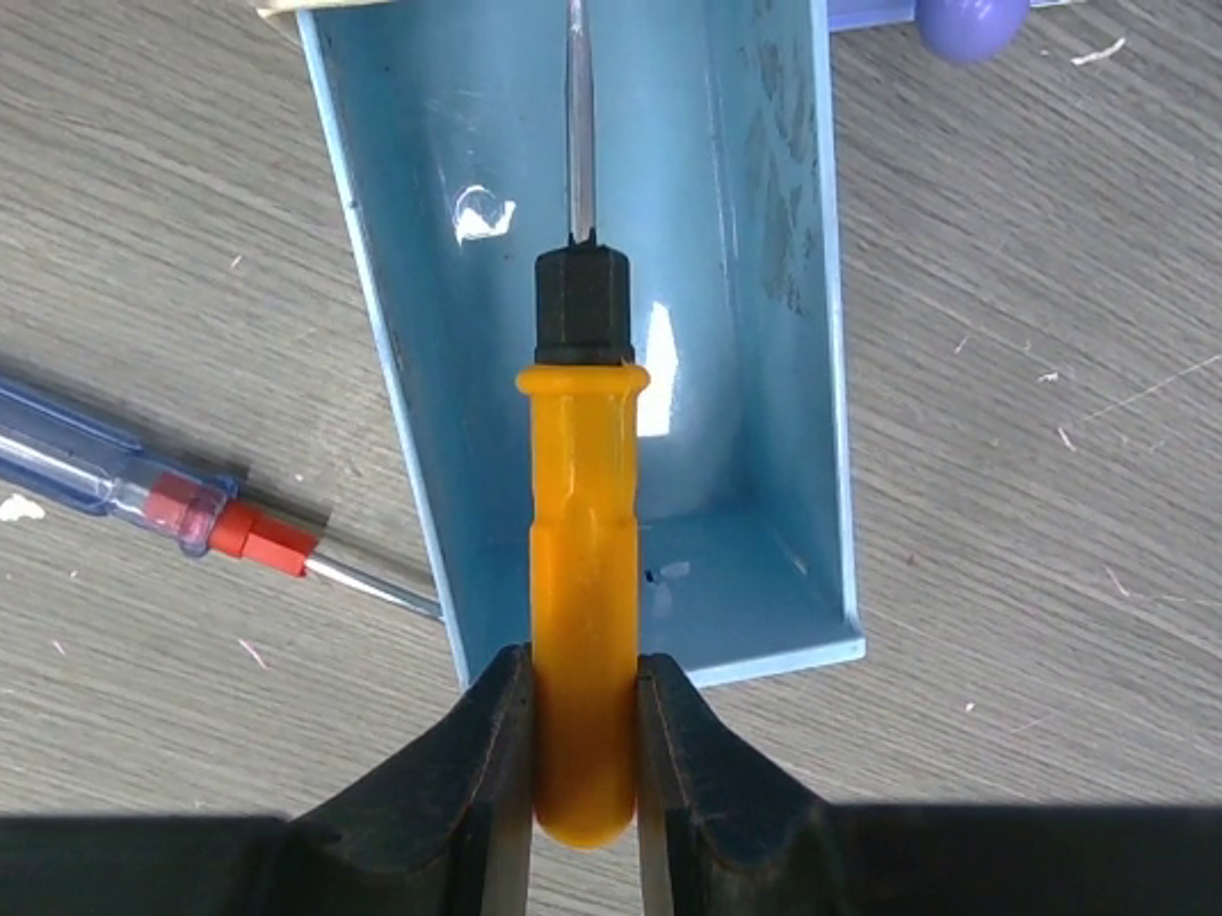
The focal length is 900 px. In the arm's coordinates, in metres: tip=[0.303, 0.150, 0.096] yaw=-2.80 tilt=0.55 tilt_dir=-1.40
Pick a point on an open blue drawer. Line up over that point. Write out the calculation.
Open blue drawer: pixel (782, 343)
Going straight down, the gripper lands at: (584, 666)
Offset right in the image: about 0.043 m
Offset up in the image: about 0.048 m
Image right, in the arm's axes = (cos(yaw), sin(yaw)) = (cos(-2.80), sin(-2.80)) = (-0.942, -0.335)
Image up, in the arm's axes = (-sin(yaw), cos(yaw)) = (0.335, -0.942)
Move = offset right * image right + offset up * image up = 0.043 * (-0.942, -0.335) + 0.048 * (0.335, -0.942) = (-0.024, -0.060) m
New position = tip + move = (0.303, 0.150) + (-0.024, -0.060) = (0.279, 0.090) m
Length of the move = sqrt((-0.024)^2 + (-0.060)^2) = 0.065 m
Already lined up (within 0.02 m)? 0.065 >= 0.02, so no
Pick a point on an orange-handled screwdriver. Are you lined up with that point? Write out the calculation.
Orange-handled screwdriver: pixel (583, 572)
Going straight down, the gripper lands at: (584, 666)
Offset right in the image: about -0.001 m
Offset up in the image: about 0.023 m
Image right, in the arm's axes = (cos(yaw), sin(yaw)) = (cos(-2.80), sin(-2.80)) = (-0.942, -0.335)
Image up, in the arm's axes = (-sin(yaw), cos(yaw)) = (0.335, -0.942)
Move = offset right * image right + offset up * image up = -0.001 * (-0.942, -0.335) + 0.023 * (0.335, -0.942) = (0.009, -0.021) m
New position = tip + move = (0.303, 0.150) + (0.009, -0.021) = (0.312, 0.129) m
Length of the move = sqrt(0.009^2 + (-0.021)^2) = 0.023 m
Lined up (within 0.02 m)? 0.023 >= 0.02, so no
